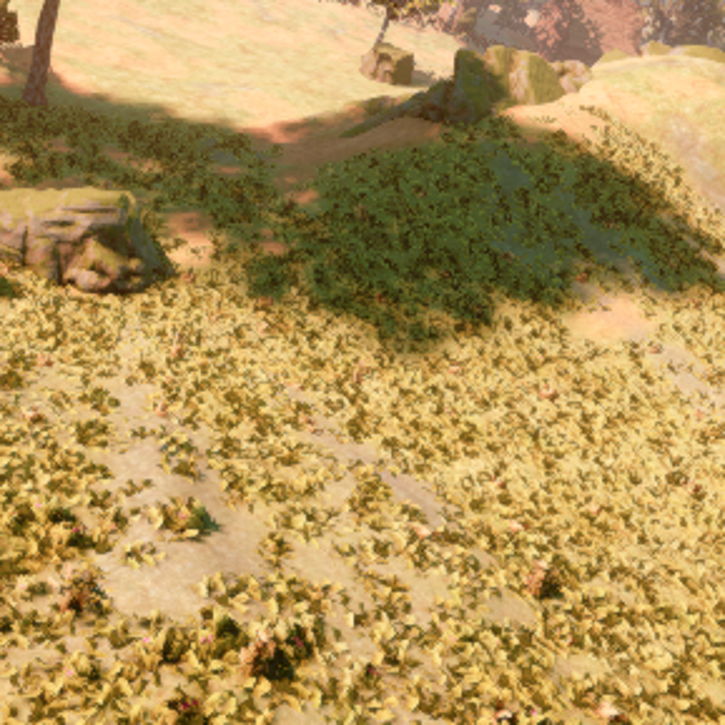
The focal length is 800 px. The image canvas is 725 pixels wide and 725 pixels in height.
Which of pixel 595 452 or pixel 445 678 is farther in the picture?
pixel 595 452

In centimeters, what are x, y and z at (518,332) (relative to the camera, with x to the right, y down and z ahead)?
(488, -106, 2640)

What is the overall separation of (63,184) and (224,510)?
18704 mm

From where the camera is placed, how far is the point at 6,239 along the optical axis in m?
22.7

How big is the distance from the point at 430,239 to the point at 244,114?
1686 centimetres

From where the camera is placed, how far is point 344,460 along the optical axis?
18.7 meters

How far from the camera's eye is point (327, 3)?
6997cm

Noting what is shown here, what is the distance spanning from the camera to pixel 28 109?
34.4 metres

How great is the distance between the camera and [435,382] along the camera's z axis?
2369cm

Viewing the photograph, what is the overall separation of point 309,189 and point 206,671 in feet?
80.0

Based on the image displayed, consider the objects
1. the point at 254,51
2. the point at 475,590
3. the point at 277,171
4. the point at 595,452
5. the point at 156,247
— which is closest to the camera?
the point at 475,590

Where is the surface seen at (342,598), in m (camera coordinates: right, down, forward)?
(-0.40, 3.91, 13.76)

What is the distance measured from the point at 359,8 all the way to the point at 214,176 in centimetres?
4696

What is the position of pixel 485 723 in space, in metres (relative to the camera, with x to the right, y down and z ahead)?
(1.66, 5.04, 11.88)

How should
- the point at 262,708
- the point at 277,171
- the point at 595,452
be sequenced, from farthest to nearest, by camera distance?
the point at 277,171, the point at 595,452, the point at 262,708

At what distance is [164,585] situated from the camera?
1224 centimetres

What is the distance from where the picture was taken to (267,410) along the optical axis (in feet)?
64.8

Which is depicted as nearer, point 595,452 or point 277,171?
point 595,452

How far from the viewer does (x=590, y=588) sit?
1752cm

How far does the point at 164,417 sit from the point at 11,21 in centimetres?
2992

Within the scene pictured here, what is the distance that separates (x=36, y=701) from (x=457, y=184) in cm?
2501

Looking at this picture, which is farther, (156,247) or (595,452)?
(156,247)

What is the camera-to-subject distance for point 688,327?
89.3 feet
